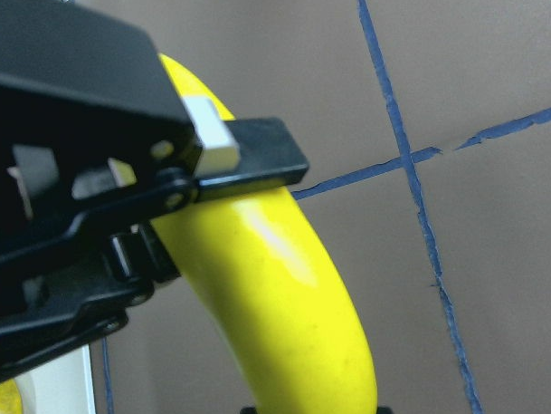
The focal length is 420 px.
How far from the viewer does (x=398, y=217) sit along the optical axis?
0.369m

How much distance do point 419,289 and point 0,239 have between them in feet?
1.070

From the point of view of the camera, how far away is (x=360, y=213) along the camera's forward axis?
1.265ft

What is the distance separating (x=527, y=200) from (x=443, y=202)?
0.202 feet

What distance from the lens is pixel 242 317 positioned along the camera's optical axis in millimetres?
108

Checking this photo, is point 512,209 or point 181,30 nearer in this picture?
point 512,209

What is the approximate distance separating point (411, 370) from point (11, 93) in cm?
35.7

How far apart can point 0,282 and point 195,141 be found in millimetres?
53

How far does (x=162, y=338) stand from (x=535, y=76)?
0.443m

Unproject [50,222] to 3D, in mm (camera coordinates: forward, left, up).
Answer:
(95, 51, -3)

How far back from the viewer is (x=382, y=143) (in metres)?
0.384

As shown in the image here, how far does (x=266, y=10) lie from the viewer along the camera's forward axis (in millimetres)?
462

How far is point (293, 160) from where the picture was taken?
0.123 meters

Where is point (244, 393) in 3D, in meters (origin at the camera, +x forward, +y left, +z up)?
(0.418, 0.031, -0.186)

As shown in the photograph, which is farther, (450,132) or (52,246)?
(450,132)

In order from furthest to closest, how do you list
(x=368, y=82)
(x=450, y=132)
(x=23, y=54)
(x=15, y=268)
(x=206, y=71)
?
(x=206, y=71) > (x=368, y=82) > (x=450, y=132) > (x=15, y=268) > (x=23, y=54)

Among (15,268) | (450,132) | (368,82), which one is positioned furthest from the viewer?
(368,82)

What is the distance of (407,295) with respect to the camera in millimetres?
358

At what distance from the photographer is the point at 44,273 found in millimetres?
99

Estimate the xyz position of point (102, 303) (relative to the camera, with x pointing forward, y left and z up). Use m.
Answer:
(0.120, 0.049, -0.028)

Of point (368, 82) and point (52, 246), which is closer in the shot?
point (52, 246)

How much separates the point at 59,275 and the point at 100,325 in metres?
0.026

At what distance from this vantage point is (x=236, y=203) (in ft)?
0.363
